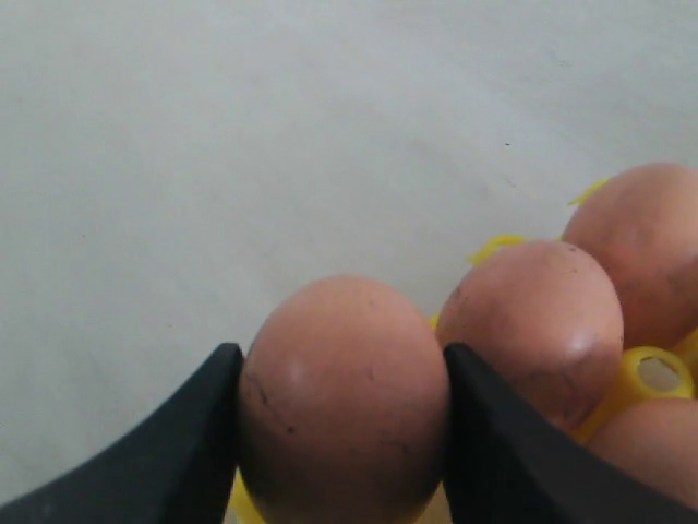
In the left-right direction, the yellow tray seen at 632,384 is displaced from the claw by 6.5 centimetres right.
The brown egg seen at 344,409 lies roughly 3.4 centimetres from the fingertips.
